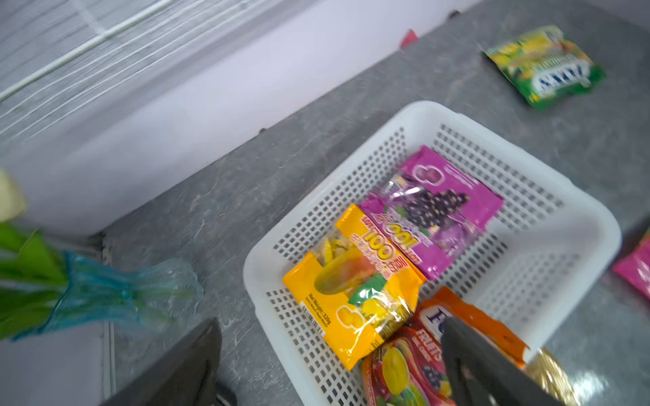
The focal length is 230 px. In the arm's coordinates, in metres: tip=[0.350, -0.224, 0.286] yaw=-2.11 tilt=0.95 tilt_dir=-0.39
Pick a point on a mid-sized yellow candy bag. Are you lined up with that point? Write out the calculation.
Mid-sized yellow candy bag: pixel (355, 282)
Spot straight below the gripper: (362, 323)
Gap right in the image ≈ -0.006 m
Gap up in the image ≈ 0.044 m
Image right, in the arm's axes = (cos(yaw), sin(yaw)) = (cos(-2.11), sin(-2.11)) = (-0.513, -0.858)
Image up, in the arm's axes = (-sin(yaw), cos(yaw)) = (0.858, -0.513)
Move = gap right × image right + gap up × image up = -0.006 × (-0.513, -0.858) + 0.044 × (0.858, -0.513) = (0.041, -0.017) m
Goal = tip + move = (0.350, -0.224) + (0.041, -0.017) = (0.391, -0.241) m
Length of the move = √(0.041² + (-0.017)²) = 0.044 m
Lined up (within 0.02 m)? 0.044 ≥ 0.02, so no
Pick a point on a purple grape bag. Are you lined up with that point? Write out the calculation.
Purple grape bag: pixel (432, 209)
Spot straight below the gripper: (362, 323)
Gap right in the image ≈ 0.102 m
Gap up in the image ≈ 0.129 m
Image right, in the arm's axes = (cos(yaw), sin(yaw)) = (cos(-2.11), sin(-2.11)) = (-0.513, -0.858)
Image up, in the arm's axes = (-sin(yaw), cos(yaw)) = (0.858, -0.513)
Move = gap right × image right + gap up × image up = 0.102 × (-0.513, -0.858) + 0.129 × (0.858, -0.513) = (0.058, -0.154) m
Goal = tip + move = (0.350, -0.224) + (0.058, -0.154) = (0.408, -0.378) m
Length of the move = √(0.058² + (-0.154)²) = 0.165 m
Lined up (within 0.02 m)? 0.165 ≥ 0.02, so no
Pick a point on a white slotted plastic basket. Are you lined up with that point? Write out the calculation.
White slotted plastic basket: pixel (529, 269)
Spot straight below the gripper: (362, 323)
Gap right in the image ≈ 0.201 m
Gap up in the image ≈ 0.052 m
Image right, in the arm's axes = (cos(yaw), sin(yaw)) = (cos(-2.11), sin(-2.11)) = (-0.513, -0.858)
Image up, in the arm's axes = (-sin(yaw), cos(yaw)) = (0.858, -0.513)
Move = gap right × image right + gap up × image up = 0.201 × (-0.513, -0.858) + 0.052 × (0.858, -0.513) = (-0.058, -0.199) m
Goal = tip + move = (0.350, -0.224) + (-0.058, -0.199) = (0.292, -0.423) m
Length of the move = √((-0.058)² + (-0.199)²) = 0.207 m
Lined up (within 0.02 m)? 0.207 ≥ 0.02, so no
